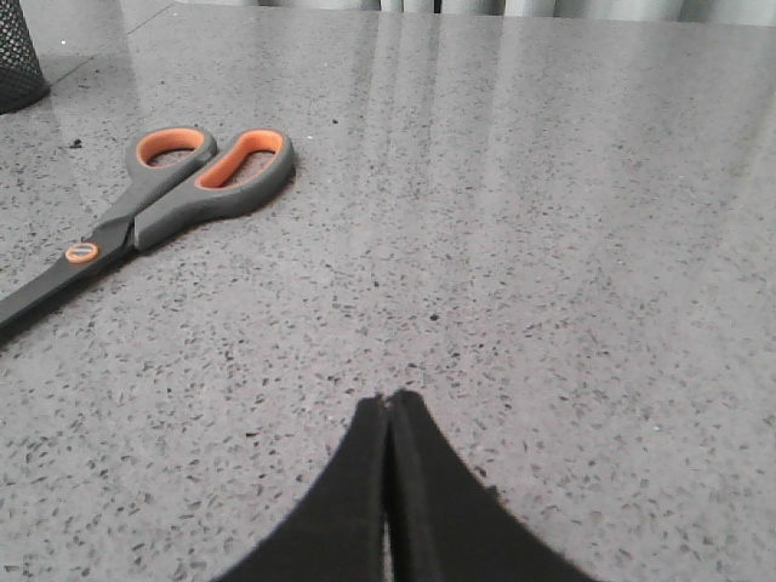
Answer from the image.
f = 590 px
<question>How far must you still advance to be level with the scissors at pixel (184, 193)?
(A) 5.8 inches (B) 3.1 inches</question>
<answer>(A) 5.8 inches</answer>
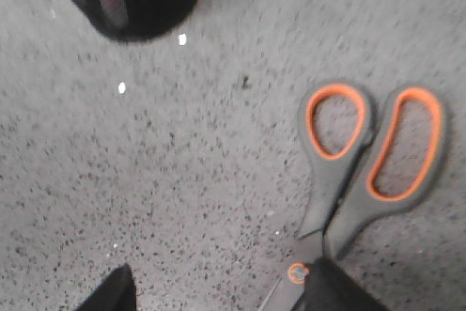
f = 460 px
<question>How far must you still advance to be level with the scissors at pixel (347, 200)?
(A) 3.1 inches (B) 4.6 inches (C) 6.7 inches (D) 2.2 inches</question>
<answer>(B) 4.6 inches</answer>
